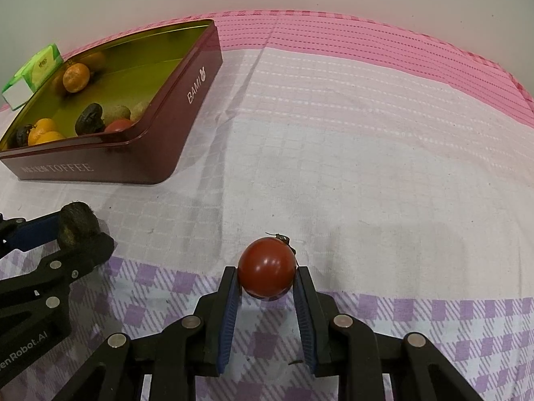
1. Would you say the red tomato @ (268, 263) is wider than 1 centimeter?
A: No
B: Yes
B: Yes
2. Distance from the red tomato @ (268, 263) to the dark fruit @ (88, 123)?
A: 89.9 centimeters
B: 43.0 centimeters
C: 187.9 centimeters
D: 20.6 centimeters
D: 20.6 centimeters
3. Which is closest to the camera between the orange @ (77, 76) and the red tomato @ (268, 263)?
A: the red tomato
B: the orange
A: the red tomato
